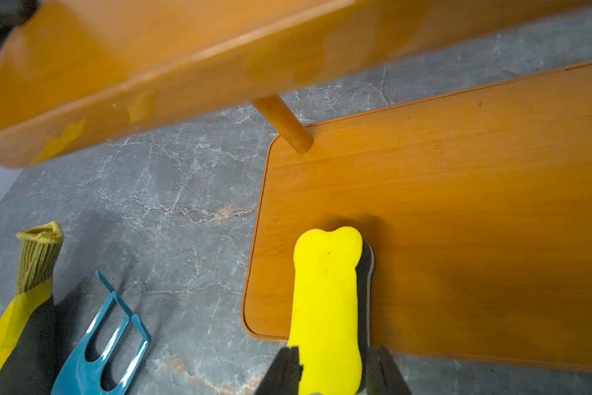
finger-to-yellow eraser at (328, 253) gap - 2.4 inches
